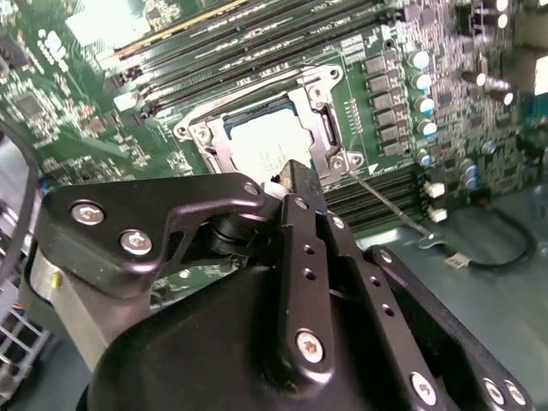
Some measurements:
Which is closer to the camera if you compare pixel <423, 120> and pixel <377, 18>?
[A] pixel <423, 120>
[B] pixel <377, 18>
B
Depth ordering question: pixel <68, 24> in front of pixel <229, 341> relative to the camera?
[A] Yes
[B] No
B
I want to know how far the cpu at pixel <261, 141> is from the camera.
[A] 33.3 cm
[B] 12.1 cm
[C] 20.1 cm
C
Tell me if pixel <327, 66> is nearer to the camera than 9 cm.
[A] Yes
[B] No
B
